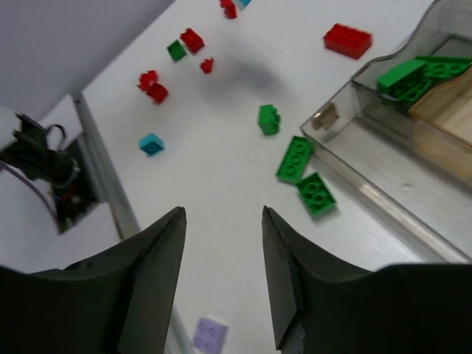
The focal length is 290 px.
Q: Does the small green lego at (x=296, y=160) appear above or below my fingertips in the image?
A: The small green lego at (x=296, y=160) appears above the fingertips in the image.
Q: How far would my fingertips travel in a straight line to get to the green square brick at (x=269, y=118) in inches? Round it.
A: 11 inches in a straight line.
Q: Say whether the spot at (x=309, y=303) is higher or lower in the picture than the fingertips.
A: The spot at (x=309, y=303) is lower in the picture.
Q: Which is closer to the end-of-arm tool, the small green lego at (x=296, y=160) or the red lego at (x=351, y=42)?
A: The small green lego sits closer.
